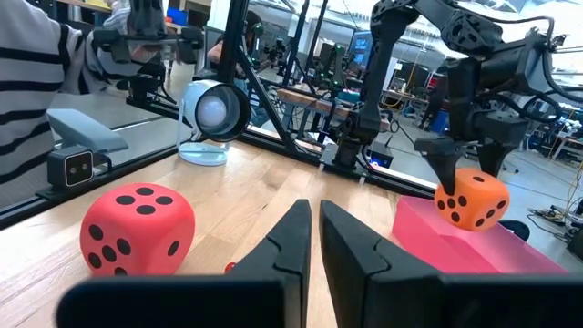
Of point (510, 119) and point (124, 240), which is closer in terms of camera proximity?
point (124, 240)

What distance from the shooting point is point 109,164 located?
0.483 metres

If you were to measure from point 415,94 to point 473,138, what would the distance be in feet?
14.725

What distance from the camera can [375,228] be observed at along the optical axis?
1.793ft

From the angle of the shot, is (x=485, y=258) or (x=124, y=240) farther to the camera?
(x=485, y=258)

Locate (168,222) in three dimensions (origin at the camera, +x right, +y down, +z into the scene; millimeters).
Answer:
(-117, 57, 286)

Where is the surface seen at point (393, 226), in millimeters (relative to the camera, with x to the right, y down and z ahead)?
(191, 114, 541)

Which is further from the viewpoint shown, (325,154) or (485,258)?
(325,154)

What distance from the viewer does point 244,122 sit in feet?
1.904

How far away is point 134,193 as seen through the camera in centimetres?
30.3

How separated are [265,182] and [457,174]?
35.0cm

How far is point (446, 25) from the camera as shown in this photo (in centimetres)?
52.4

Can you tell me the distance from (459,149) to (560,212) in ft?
14.182

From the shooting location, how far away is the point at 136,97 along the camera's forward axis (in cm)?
84.7

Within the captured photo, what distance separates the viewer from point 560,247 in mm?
2892

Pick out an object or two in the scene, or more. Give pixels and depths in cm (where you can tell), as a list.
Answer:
- red die [137,230]: 26.5 cm
- striped sleeve [77,68]

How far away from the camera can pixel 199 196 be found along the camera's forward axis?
492mm

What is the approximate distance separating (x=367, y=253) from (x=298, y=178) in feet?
1.985
